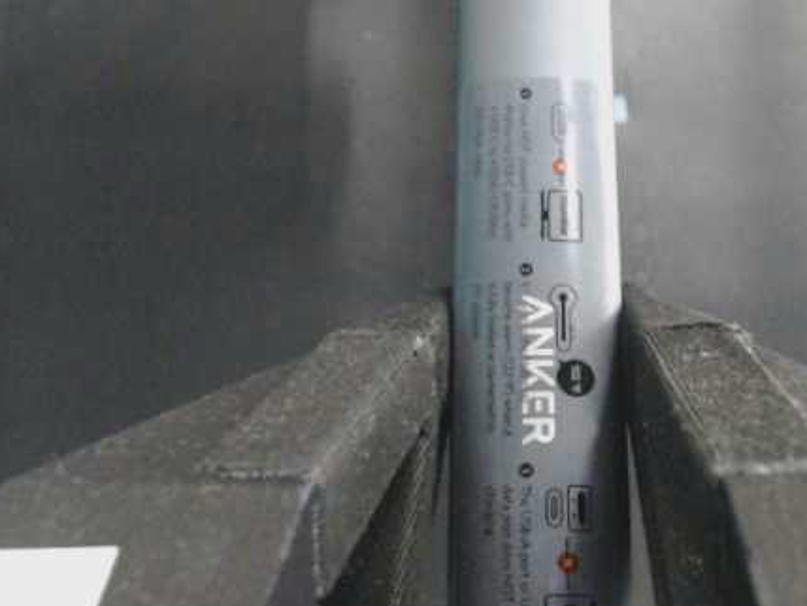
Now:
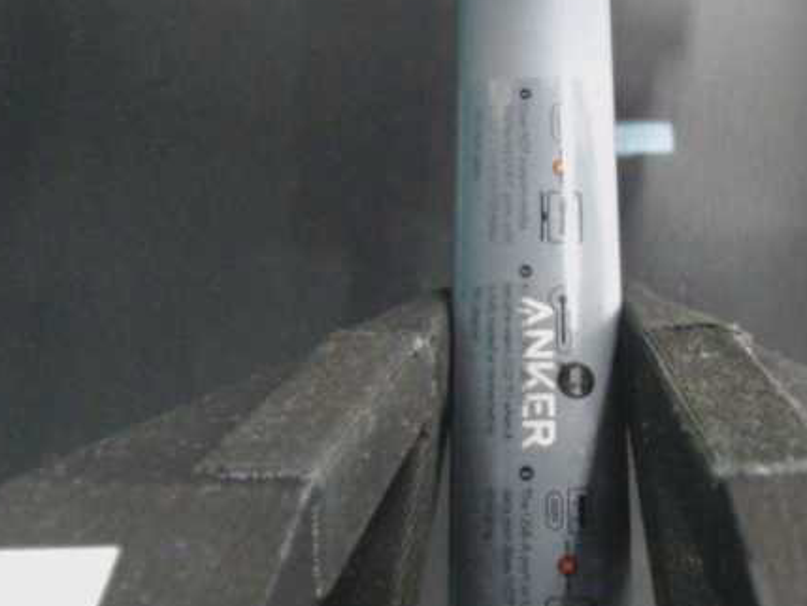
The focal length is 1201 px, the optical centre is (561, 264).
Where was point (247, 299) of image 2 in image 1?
[226, 260]
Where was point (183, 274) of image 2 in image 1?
[165, 237]
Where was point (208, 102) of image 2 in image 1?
[193, 78]
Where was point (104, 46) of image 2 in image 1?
[95, 25]
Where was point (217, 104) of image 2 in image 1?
[202, 79]
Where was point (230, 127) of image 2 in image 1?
[214, 100]
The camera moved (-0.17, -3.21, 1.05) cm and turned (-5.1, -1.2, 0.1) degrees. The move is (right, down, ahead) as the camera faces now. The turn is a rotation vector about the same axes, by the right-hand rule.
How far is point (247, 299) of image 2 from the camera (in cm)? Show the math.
Match in image 1: (226, 260)
Lens distortion: small
Corrected for the turn = (226, 260) rotated by (5.1, 1.2, -0.1) degrees = (252, 154)
Parallax in y = 154 − 299 = -145 px
Pixels from centre = 154 − 264 = -110 px
Depth = (focal length × move down − pixels from centre × move ahead) / parallax = (1201 × (-3.21) − (-110) × 1.05) / (-145) = (-3855.21 − (-115.5)) / (-145) = -3739.71 / (-145) = 25.8 cm
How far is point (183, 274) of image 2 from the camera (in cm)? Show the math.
Match in image 1: (165, 237)
Lens distortion: small
Corrected for the turn = (165, 237) rotated by (5.1, 1.2, -0.1) degrees = (190, 131)
Parallax in y = 131 − 274 = -143 px
Pixels from centre = 131 − 264 = -133 px
Depth = (focal length × move down − pixels from centre × move ahead) / parallax = (1201 × (-3.21) − (-133) × 1.05) / (-143) = (-3855.21 − (-139.65)) / (-143) = -3715.56 / (-143) = 26.0 cm
